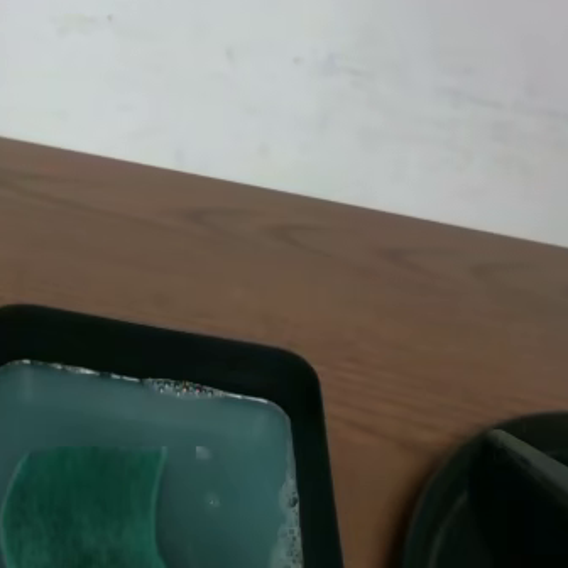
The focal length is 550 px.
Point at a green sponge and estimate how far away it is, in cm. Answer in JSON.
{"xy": [78, 509], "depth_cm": 22.5}
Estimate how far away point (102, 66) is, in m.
0.55
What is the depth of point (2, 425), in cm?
28.3
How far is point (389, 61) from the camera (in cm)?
53.1
